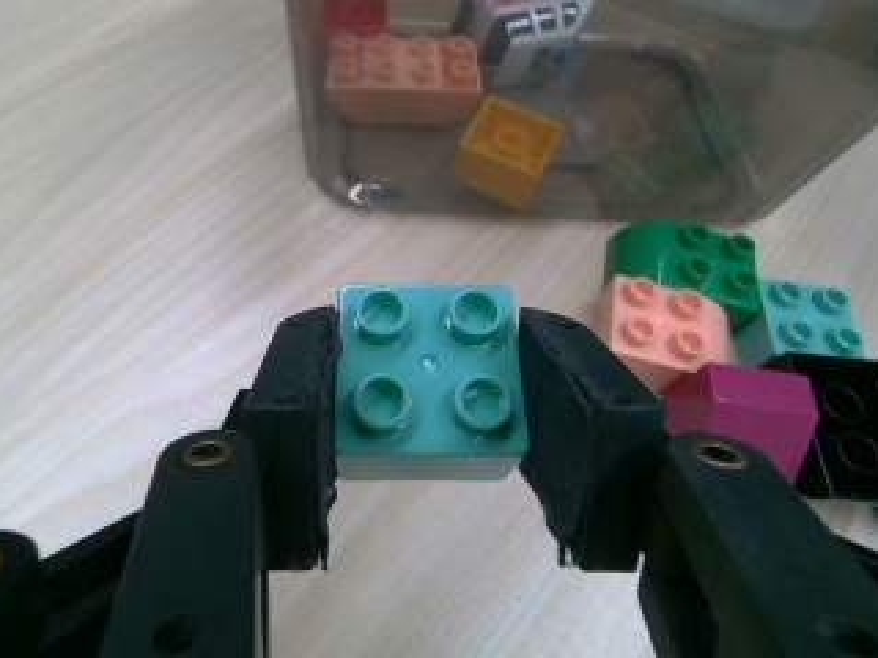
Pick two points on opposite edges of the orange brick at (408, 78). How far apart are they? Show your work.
Actual size ≈ 4.6 cm
Edges: (327, 78), (481, 78)
Size in the image = 481 - 327 = 154 px
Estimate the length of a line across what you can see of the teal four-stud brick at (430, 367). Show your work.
Actual size ≈ 3.6 cm
Edges: (430, 286), (430, 478)
Size in the image = 478 - 286 = 192 px
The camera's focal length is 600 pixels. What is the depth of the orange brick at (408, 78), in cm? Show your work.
Distance = focal length × actual size / size in the image = 600 × 4.6 / 154 = 17.9 cm
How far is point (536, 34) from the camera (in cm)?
16.1
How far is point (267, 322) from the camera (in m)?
0.21
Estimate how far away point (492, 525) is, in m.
0.18
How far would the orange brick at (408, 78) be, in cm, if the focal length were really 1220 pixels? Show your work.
Distance = focal length × actual size / size in the image = 1220 × 4.6 / 154 = 36.4 cm
